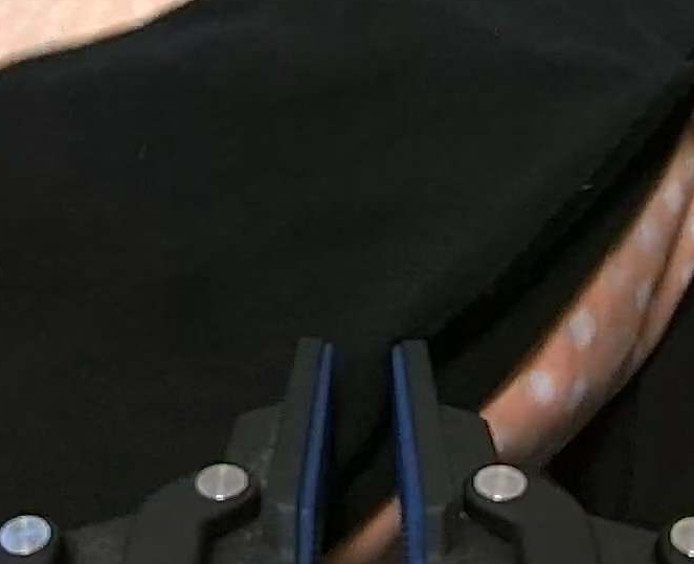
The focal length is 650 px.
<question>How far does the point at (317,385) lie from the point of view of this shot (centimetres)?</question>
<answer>11.2 cm</answer>
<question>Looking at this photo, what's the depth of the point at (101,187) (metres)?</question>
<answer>0.155 m</answer>
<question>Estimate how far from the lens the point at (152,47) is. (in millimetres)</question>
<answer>190 mm</answer>
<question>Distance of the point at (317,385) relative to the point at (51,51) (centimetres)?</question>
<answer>15.0 cm</answer>
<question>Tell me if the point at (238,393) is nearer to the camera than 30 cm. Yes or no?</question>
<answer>yes</answer>
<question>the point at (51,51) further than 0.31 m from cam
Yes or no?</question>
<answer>no</answer>
